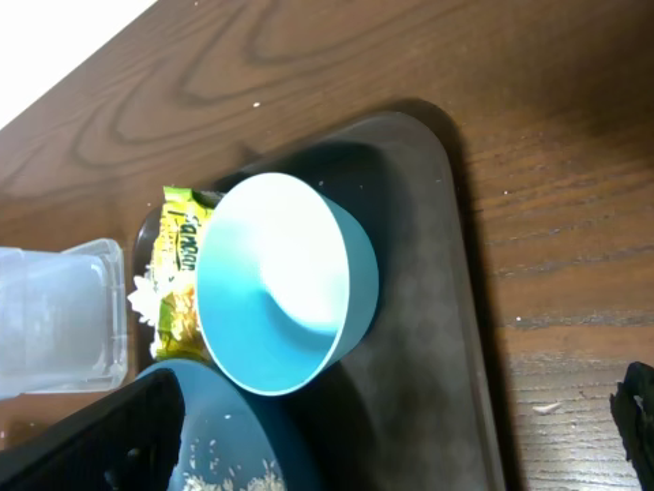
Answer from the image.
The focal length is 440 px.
[INFO] gripper tip distance to the black tray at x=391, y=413: 16 cm
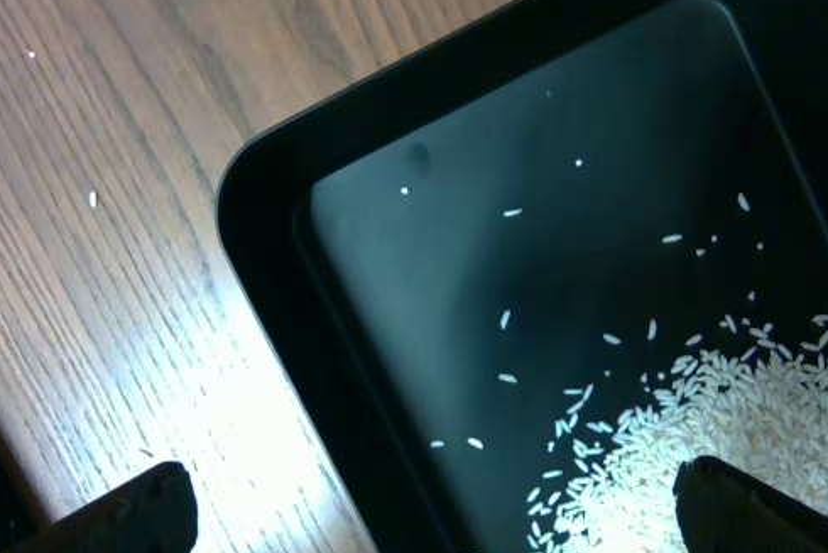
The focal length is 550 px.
[INFO] gripper tip distance to the black tray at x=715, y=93: 16 cm
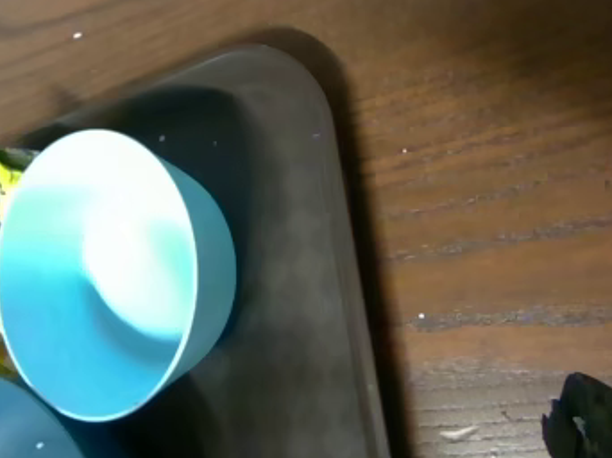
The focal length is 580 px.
[INFO] gripper tip distance to the brown tray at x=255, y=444: 16 cm
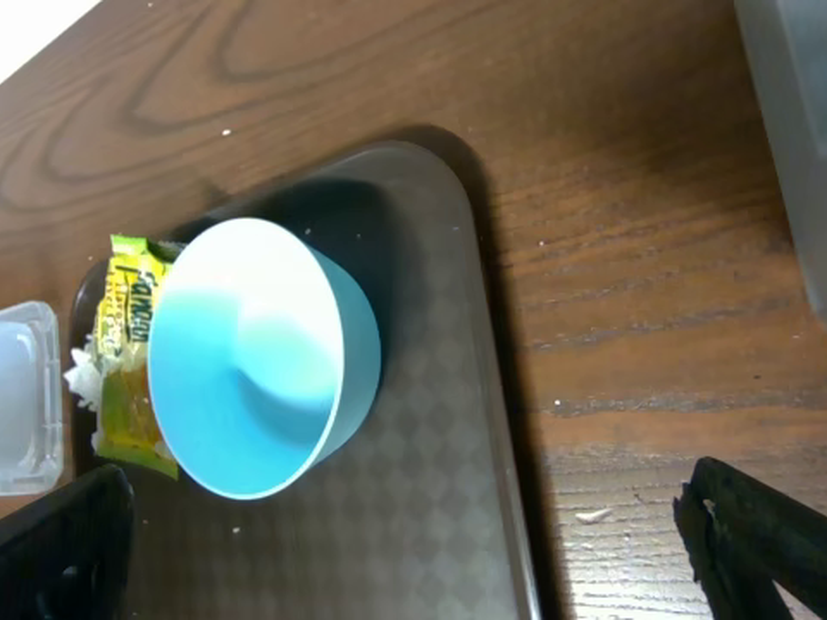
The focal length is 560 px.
[INFO] gripper tip distance to the brown tray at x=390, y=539: 17 cm
